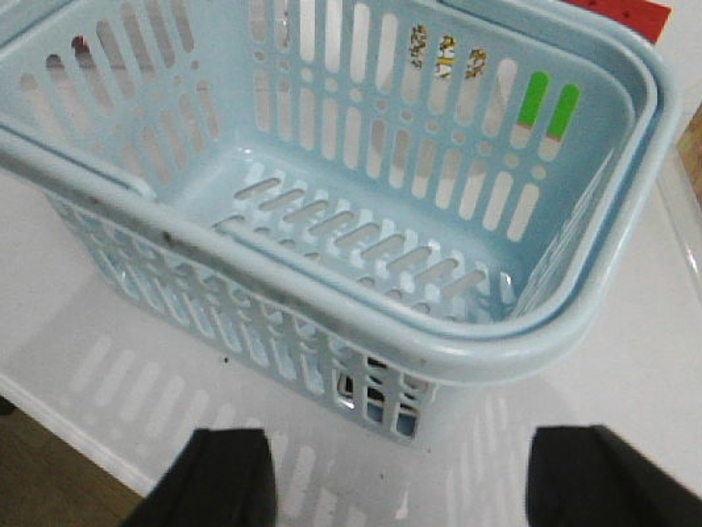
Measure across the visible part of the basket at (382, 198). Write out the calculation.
True span ≈ 28.4 cm
Edge pixels: (65, 220), (634, 220)
Span in the image = 634 - 65 = 569 px
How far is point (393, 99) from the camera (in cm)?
41.9
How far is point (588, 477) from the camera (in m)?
0.098
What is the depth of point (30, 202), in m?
0.478
